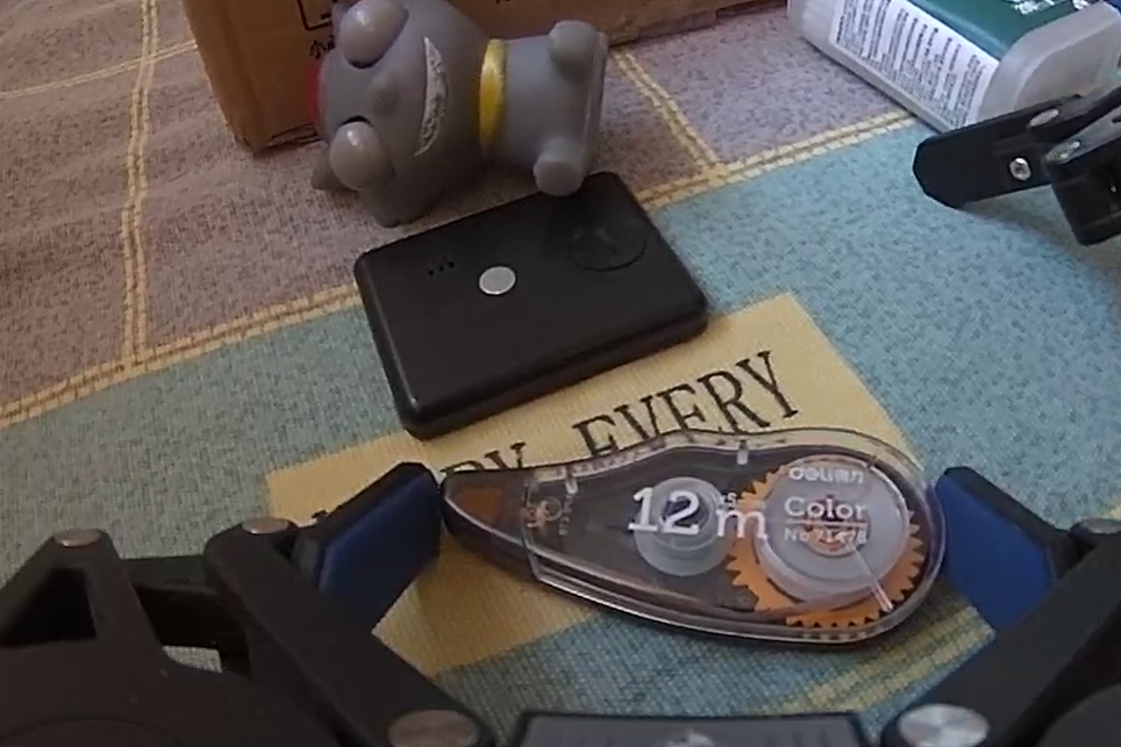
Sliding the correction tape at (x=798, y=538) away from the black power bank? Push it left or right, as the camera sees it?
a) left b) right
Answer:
b
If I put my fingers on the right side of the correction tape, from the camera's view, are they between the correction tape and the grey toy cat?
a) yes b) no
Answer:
b
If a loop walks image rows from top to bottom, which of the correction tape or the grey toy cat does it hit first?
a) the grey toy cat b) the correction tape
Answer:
a
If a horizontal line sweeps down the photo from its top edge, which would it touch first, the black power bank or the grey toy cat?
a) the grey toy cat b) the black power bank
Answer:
a
